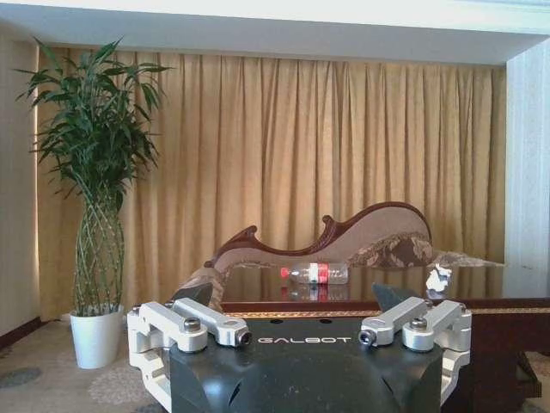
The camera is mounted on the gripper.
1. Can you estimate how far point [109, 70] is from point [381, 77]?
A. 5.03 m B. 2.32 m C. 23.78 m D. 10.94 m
B
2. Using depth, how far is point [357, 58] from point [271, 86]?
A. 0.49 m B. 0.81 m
B
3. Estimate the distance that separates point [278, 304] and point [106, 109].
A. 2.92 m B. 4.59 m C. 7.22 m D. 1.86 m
D
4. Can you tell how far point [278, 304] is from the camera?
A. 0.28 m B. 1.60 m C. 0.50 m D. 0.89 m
D
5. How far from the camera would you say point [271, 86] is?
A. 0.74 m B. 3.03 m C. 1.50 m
B
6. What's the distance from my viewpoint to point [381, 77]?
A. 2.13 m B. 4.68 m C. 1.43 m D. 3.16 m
D
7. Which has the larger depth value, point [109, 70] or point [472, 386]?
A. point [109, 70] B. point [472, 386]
A
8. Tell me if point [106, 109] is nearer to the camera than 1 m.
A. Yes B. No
B
